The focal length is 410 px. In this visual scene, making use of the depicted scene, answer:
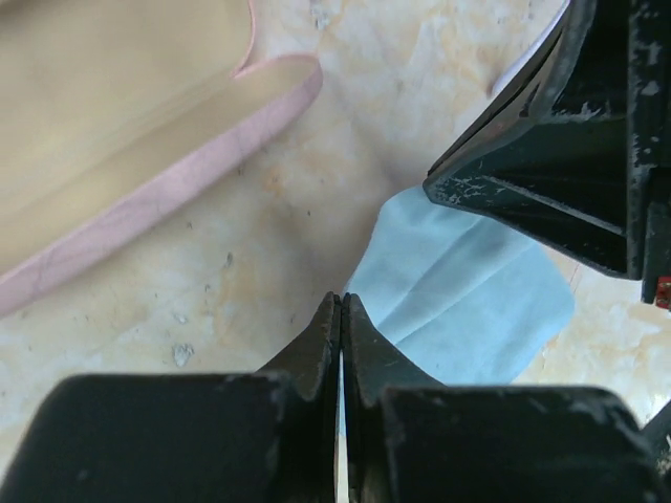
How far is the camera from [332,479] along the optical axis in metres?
0.07

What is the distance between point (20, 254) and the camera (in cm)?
16.2

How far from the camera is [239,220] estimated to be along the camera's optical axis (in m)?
0.18

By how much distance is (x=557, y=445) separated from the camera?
3.0 cm

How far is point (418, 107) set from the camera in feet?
0.68

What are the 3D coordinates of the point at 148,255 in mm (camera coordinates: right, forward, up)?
(-81, 172, -1)

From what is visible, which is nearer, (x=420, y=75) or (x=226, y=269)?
(x=226, y=269)

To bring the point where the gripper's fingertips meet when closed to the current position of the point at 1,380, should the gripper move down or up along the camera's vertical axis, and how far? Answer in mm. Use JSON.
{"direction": "down", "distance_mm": 30}

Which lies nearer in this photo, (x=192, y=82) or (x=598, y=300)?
(x=192, y=82)

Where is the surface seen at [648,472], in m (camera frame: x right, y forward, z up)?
(0.022, 0.029, -0.016)

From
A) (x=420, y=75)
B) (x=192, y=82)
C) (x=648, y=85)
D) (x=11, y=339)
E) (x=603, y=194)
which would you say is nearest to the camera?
(x=648, y=85)

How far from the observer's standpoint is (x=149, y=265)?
0.562ft

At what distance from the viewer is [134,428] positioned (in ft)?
0.10

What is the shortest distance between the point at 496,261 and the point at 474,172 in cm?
5.7

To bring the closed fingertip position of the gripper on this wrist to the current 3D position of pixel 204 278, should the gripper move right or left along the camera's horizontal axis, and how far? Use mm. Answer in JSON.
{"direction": "left", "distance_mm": 59}

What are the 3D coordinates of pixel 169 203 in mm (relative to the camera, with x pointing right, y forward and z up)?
(-55, 130, 15)

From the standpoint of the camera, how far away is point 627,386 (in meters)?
0.21

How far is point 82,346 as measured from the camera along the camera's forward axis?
16.2 centimetres

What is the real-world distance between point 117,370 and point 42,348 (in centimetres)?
2.9

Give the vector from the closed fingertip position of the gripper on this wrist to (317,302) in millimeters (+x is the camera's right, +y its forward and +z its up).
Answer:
(-12, 35, -3)

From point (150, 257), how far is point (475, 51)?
195mm

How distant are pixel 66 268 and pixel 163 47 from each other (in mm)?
117

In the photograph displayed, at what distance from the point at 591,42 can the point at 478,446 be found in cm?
8.5

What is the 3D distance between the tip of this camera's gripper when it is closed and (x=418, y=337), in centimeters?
4.4

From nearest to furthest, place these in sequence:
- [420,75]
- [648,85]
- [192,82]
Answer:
1. [648,85]
2. [192,82]
3. [420,75]

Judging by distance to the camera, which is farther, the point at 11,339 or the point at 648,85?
the point at 11,339

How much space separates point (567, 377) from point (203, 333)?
0.584 ft
